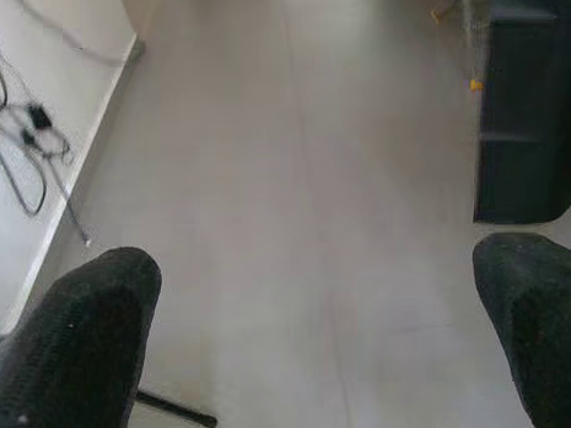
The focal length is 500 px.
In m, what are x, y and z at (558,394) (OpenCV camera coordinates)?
(0.040, 0.027, 0.074)

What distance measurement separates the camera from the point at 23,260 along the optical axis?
3.642ft

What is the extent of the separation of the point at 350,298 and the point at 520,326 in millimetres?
915

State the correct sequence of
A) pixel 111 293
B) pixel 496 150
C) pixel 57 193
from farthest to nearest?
pixel 57 193 > pixel 496 150 > pixel 111 293

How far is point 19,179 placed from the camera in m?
1.139

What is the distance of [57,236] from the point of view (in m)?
1.234

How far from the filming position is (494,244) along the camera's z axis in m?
0.109

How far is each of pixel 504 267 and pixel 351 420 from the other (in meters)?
0.817

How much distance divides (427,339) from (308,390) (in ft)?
0.755

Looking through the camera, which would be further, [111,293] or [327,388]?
[327,388]

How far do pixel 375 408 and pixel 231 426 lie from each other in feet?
0.814

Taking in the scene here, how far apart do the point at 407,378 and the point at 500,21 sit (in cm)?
58.2

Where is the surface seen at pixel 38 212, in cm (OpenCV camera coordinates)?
(-58.9, -0.3, 119.0)

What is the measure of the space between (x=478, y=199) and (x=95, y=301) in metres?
0.908

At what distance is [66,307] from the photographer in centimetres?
7.3

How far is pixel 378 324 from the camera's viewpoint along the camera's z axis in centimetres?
93.6

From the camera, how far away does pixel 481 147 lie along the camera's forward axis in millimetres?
831

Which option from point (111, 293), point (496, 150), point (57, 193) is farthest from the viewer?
point (57, 193)

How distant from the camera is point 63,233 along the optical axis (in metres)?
1.256

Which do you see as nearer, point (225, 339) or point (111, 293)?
point (111, 293)

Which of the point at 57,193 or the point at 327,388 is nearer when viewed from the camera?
the point at 327,388

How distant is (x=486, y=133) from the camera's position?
81.0cm

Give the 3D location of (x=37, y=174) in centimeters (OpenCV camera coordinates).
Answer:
(-60.0, -9.5, 120.5)
